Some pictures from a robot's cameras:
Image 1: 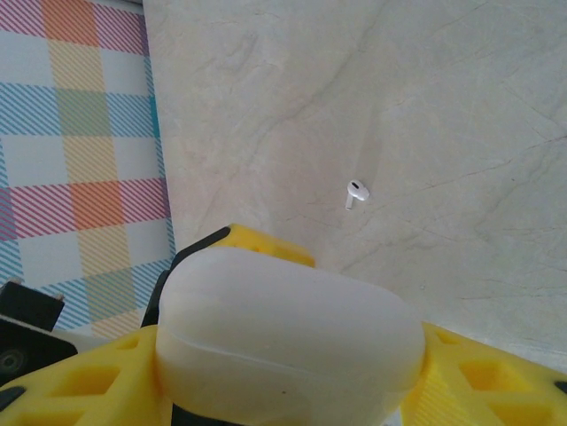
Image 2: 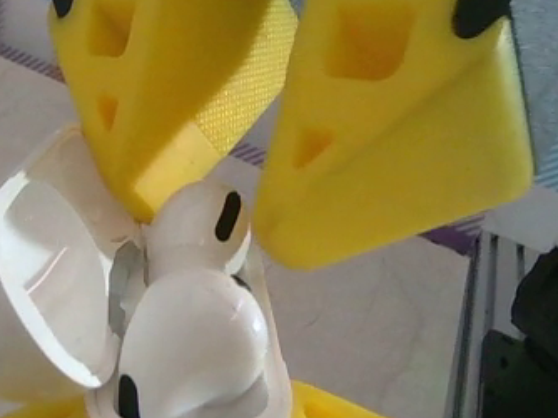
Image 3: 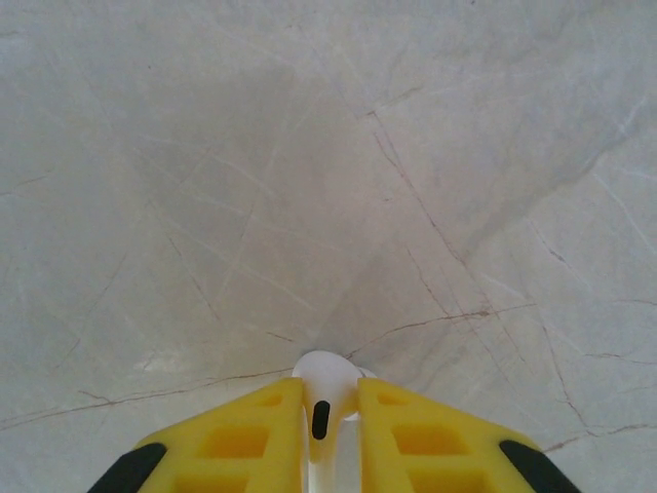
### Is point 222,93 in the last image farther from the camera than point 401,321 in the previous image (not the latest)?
no

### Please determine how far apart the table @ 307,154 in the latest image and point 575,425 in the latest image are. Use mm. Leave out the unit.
112

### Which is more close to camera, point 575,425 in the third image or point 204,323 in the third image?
point 204,323 in the third image

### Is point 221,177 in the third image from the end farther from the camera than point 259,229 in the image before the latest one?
yes

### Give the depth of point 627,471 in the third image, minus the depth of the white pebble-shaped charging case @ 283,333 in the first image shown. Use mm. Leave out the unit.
62

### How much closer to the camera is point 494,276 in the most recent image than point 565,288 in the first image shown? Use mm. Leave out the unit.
140

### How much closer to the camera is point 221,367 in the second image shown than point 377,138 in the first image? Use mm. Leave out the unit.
274

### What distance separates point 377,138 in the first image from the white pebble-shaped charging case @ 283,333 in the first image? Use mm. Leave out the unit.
302

